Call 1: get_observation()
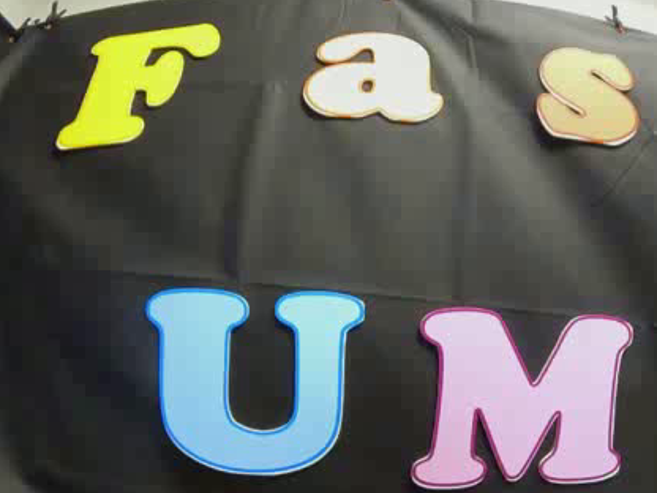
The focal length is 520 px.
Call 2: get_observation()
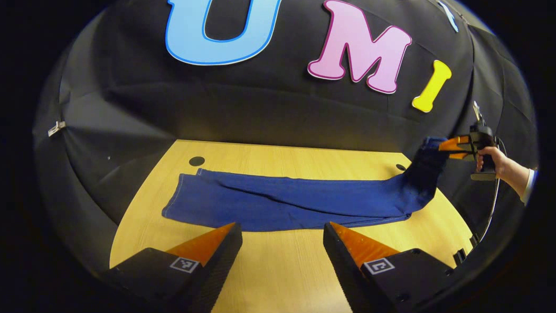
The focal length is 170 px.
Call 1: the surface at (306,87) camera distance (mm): 832
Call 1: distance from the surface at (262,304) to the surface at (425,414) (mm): 298
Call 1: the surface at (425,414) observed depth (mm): 682
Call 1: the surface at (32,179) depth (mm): 840
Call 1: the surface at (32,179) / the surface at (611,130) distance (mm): 1035
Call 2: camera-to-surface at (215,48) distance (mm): 313
